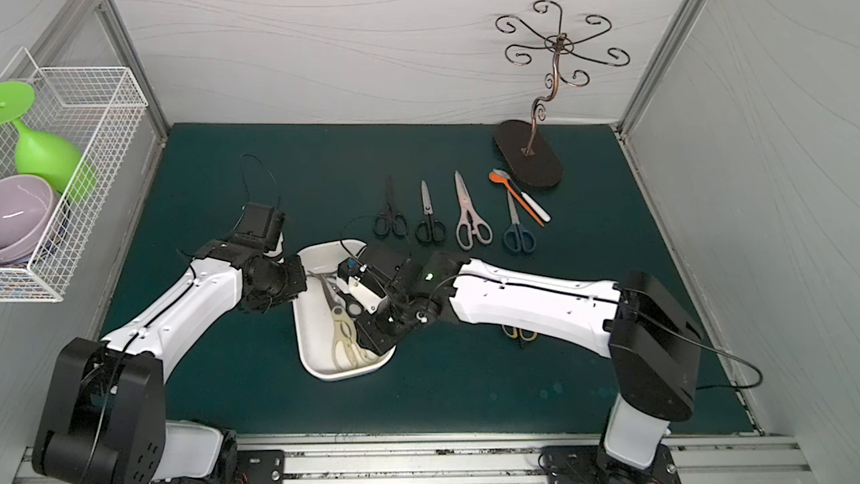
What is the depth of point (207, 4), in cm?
100.5
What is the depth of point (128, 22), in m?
1.031
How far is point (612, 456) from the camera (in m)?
0.643
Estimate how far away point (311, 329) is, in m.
0.899
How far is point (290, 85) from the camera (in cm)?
116.3
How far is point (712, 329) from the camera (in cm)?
96.0
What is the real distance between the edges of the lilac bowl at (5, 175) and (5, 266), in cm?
12.3
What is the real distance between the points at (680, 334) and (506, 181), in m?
0.649
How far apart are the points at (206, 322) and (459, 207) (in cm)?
65.0
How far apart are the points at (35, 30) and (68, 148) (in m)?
0.315
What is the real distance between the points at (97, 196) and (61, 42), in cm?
32.4
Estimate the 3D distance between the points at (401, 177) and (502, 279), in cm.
60.2
